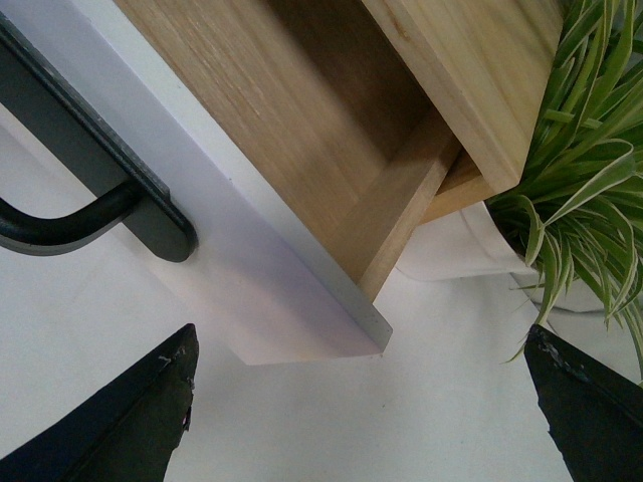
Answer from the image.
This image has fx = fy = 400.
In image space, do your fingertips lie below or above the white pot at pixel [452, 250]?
below
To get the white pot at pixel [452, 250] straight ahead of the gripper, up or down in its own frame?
down
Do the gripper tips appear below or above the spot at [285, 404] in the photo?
above
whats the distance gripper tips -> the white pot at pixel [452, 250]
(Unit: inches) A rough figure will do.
11
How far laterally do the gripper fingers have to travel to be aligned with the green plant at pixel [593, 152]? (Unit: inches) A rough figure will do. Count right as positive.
7
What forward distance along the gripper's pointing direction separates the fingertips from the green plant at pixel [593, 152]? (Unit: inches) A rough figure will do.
8
